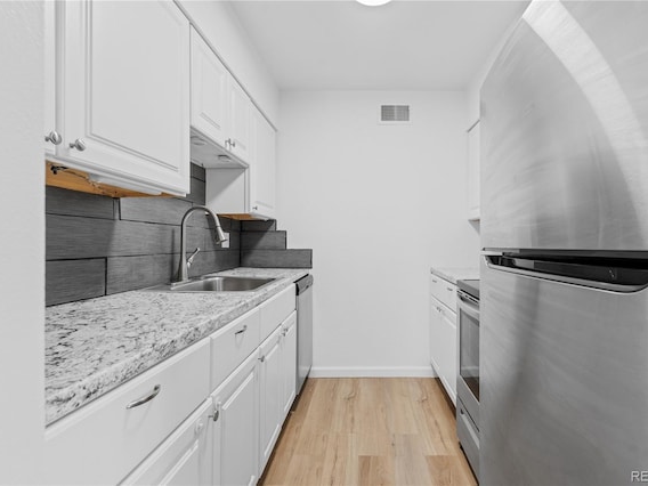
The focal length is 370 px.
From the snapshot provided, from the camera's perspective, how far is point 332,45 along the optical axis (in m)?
2.49

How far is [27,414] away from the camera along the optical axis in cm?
36

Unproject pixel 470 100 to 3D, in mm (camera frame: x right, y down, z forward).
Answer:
(1229, -1186, 2995)

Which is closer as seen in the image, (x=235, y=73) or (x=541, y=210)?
(x=541, y=210)

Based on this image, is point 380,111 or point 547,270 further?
point 380,111

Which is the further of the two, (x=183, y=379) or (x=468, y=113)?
(x=468, y=113)

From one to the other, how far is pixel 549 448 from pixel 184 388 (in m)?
0.81

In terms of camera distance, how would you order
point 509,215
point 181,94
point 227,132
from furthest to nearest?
1. point 227,132
2. point 181,94
3. point 509,215

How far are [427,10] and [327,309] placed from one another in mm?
2328

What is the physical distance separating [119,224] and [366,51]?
1.98 m

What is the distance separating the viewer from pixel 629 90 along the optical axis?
1.42 feet

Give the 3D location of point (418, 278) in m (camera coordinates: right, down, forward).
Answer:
(0.84, 0.32, 3.19)

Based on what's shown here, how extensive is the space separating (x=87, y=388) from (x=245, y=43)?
2282 mm

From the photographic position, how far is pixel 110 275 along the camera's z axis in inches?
61.1

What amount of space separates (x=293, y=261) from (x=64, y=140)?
2.38 m

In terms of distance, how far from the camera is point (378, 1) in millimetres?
1968

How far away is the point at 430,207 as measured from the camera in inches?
126

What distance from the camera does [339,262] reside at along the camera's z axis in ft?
10.7

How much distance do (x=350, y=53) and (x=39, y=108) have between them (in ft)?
8.40

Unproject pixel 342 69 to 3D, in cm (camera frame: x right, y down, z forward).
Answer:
(15, -135, 283)

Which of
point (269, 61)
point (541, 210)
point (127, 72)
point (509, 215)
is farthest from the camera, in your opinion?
point (269, 61)

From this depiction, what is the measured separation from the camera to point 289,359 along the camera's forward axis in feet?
7.53

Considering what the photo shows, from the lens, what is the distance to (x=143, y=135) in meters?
1.23
